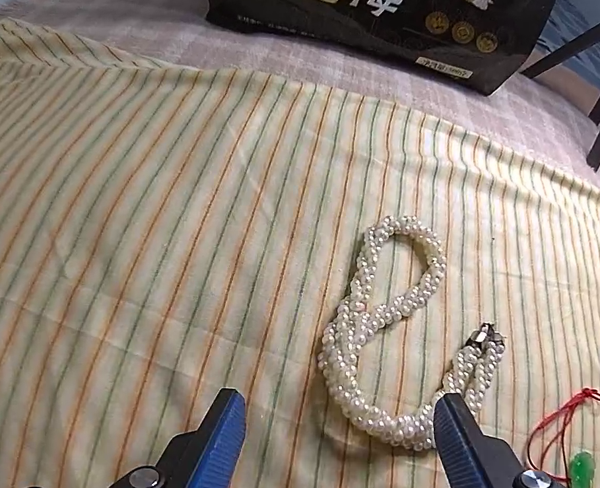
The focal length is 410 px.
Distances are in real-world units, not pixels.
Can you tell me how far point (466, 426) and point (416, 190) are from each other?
133mm

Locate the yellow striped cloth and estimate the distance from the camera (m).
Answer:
(72, 249), 0.140 m

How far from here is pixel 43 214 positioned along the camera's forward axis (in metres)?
0.144

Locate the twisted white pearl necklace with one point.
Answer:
[348, 337]

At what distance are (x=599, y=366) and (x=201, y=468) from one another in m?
0.206

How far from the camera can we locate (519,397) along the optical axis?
0.151 m

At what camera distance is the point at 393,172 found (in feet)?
0.660

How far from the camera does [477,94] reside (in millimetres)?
289

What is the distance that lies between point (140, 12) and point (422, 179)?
23.4 centimetres

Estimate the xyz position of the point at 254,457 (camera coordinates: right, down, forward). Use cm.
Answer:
(-1.6, 6.8, 11.8)

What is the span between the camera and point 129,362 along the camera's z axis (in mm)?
125

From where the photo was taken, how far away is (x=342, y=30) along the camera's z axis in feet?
0.838

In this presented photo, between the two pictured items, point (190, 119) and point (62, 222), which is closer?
point (62, 222)

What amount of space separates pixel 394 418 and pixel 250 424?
0.048m

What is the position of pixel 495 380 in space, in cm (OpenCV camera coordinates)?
(8.4, 5.7, 15.4)

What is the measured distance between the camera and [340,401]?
126 millimetres

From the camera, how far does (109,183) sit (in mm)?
159

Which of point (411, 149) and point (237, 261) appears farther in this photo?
point (411, 149)

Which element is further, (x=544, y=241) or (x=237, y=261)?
(x=544, y=241)
